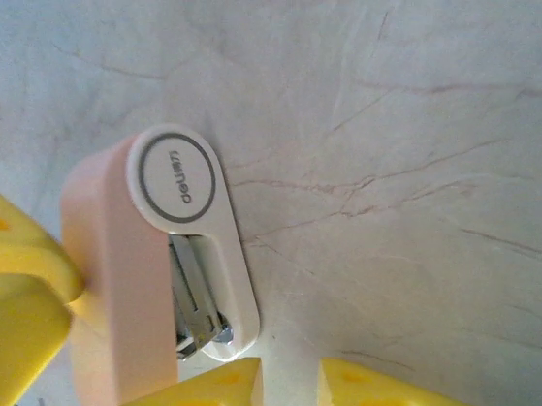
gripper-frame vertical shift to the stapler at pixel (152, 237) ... 3.4 cm up.
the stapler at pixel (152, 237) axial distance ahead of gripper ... 0.8 cm.
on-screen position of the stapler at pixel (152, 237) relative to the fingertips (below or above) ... Above.
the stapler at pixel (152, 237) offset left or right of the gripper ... 3.0 cm to the left.
